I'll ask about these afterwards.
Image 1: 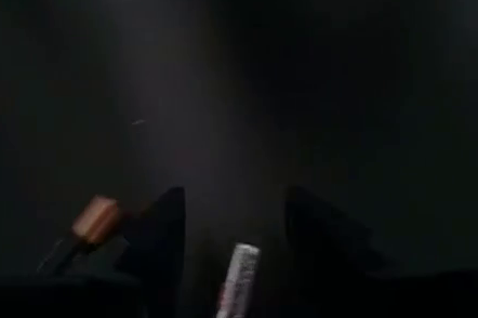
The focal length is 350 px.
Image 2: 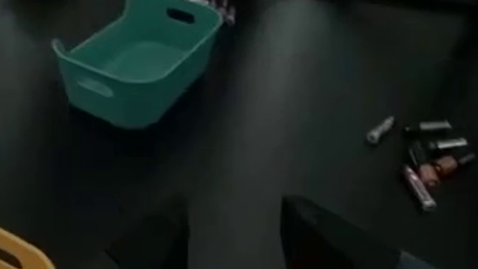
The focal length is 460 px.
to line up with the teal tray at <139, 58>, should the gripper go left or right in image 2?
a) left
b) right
a) left

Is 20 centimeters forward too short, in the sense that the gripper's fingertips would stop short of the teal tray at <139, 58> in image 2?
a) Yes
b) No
a) Yes

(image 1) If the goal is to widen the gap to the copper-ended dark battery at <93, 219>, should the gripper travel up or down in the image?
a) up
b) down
a) up

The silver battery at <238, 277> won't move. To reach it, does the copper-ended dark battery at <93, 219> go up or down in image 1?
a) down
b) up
a) down

